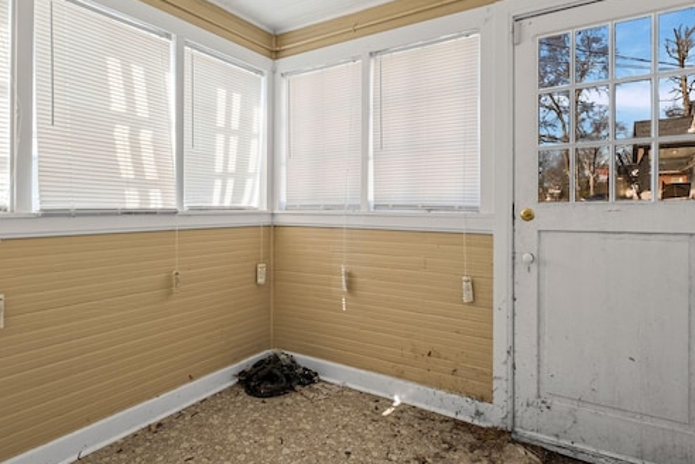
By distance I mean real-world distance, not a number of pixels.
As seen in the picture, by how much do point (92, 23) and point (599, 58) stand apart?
2.76 m

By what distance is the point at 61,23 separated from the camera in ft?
6.89

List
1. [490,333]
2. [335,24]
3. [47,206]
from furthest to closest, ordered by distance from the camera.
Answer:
[335,24], [490,333], [47,206]

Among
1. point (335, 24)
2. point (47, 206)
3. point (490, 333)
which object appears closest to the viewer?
point (47, 206)

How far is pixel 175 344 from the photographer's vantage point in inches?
109

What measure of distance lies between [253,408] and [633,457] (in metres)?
2.13

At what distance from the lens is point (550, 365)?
2444 mm

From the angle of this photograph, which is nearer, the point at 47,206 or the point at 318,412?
the point at 47,206

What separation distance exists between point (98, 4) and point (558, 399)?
3.35 metres

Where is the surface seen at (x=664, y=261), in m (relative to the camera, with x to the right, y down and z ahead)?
(1.56, 0.14, 2.13)

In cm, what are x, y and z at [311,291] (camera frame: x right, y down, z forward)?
(-28, 46, 333)

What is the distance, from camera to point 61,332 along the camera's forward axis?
85.9 inches

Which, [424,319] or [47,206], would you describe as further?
[424,319]

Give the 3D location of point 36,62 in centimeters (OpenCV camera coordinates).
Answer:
(-154, -84, 201)

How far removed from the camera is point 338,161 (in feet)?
10.4

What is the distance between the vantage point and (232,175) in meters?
3.15

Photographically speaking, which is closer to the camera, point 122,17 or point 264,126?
point 122,17

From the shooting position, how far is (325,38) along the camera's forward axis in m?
3.15

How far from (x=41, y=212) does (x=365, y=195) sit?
6.30ft

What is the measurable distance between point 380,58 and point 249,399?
2535 mm

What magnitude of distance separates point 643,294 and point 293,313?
2319 millimetres

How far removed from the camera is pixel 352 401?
9.61 feet

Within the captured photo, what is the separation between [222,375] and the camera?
308cm
